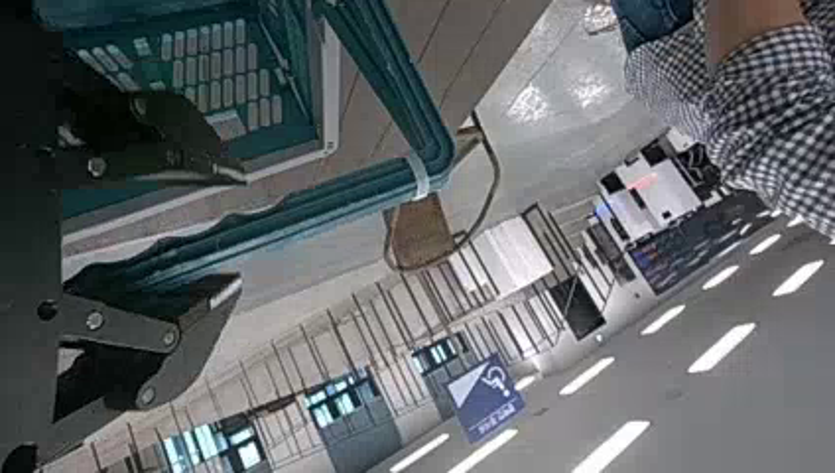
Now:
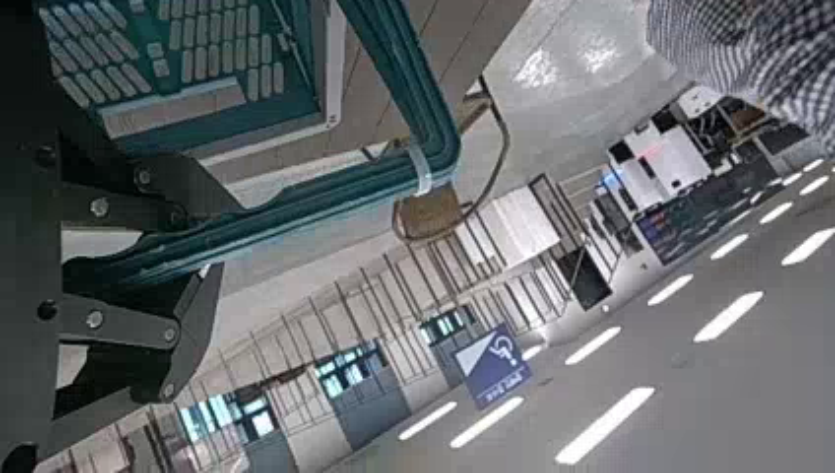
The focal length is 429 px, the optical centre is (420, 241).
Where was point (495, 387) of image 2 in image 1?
[487, 418]
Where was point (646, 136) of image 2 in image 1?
[637, 168]
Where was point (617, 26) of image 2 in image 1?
[605, 65]
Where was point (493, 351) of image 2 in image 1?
[485, 382]
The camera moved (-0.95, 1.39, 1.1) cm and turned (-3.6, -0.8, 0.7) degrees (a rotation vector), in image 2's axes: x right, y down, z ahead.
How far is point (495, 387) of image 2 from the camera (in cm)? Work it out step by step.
Match in image 1: (487, 418)
Lens distortion: small
With the camera's turn undone = (487, 418) rotated by (3.6, 0.8, -0.7) degrees = (493, 387)
Shift in x = 493 − 495 = -2 px, too small to triangulate
Estimated depth ≈ 379.6 cm
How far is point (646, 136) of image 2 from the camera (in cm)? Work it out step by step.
Match in image 1: (637, 168)
Lens distortion: small
With the camera's turn undone = (637, 168) rotated by (3.6, 0.8, -0.7) degrees = (646, 137)
Shift in y = 137 − 136 = 1 px, too small to triangulate
Estimated depth ≈ 578.4 cm
